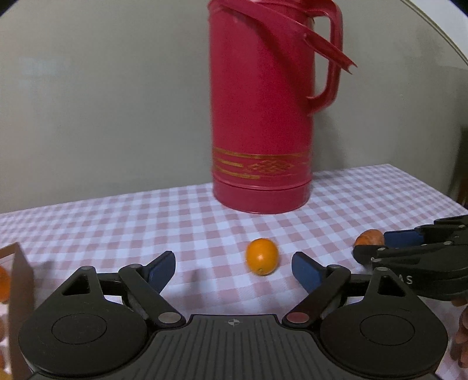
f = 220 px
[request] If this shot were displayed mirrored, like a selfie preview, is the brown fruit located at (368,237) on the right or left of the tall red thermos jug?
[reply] left
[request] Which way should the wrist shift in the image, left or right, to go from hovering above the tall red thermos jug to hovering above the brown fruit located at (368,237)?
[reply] right
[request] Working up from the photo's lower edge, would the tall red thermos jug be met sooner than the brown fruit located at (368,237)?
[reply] no
